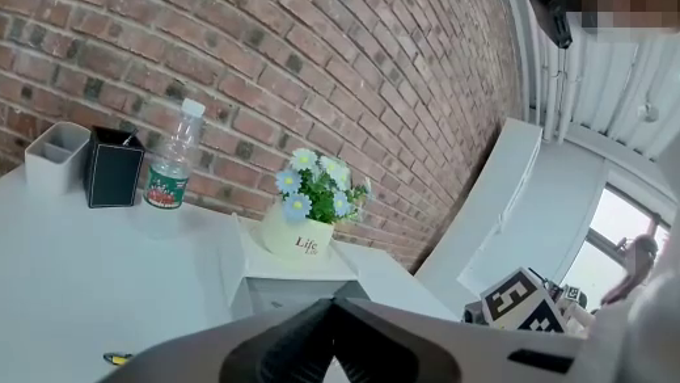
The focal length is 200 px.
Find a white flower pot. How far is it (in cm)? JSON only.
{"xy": [304, 239], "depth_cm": 30.9}
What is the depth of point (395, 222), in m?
0.933
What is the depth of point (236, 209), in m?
0.504
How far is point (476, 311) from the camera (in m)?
0.169
